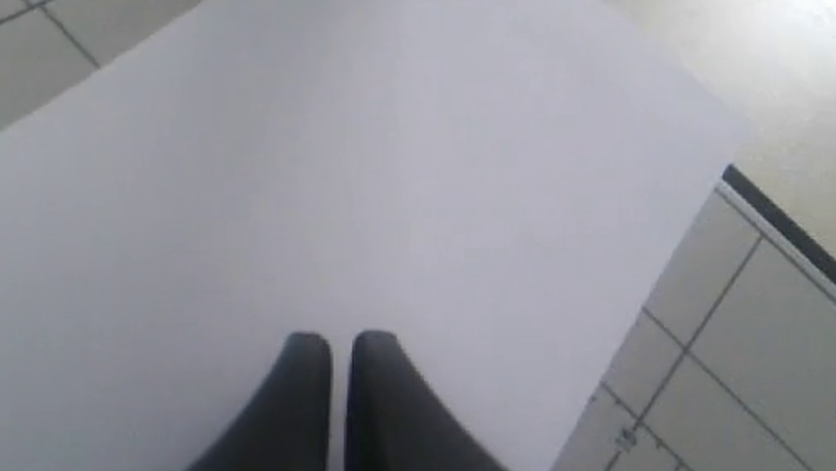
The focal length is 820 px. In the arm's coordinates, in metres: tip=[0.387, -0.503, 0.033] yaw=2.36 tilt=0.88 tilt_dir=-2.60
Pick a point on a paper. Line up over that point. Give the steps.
Paper: pixel (322, 131)
Where the gripper would land: (335, 451)
Offset right in the picture ≈ -0.003 m
Offset up in the picture ≈ 0.062 m
Picture right, in the arm's axes = (cos(yaw), sin(yaw)) = (cos(2.36), sin(2.36)) = (-0.710, 0.704)
Picture up, in the arm's axes = (-sin(yaw), cos(yaw)) = (-0.704, -0.710)
Move = offset right × picture right + offset up × picture up = -0.003 × (-0.710, 0.704) + 0.062 × (-0.704, -0.710) = (-0.042, -0.046) m
Goal = tip + move = (0.387, -0.503) + (-0.042, -0.046) = (0.345, -0.549) m
Distance to move = √((-0.042)² + (-0.046)²) = 0.062 m
Lined up to begin with (within 0.02 m)? 0.062 ≥ 0.02, so no
